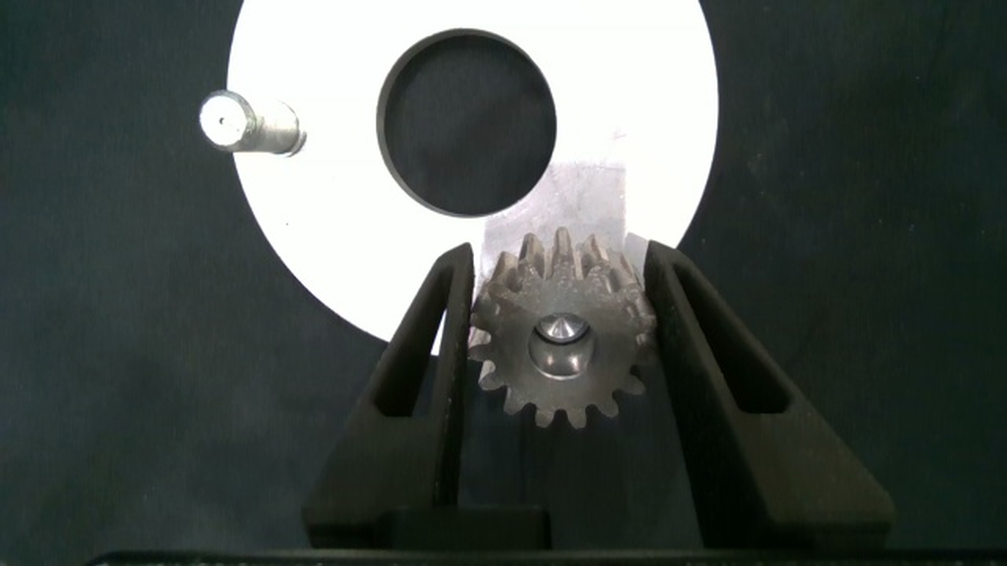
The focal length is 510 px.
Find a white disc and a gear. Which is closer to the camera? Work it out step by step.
White disc: at (620, 54), depth ≈ 13.4 cm
Gear: at (564, 319), depth ≈ 11.3 cm
Depths: 11.3 < 13.4
Closer to the camera: gear
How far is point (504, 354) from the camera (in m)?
0.110
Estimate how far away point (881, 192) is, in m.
0.144
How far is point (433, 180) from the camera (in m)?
0.151
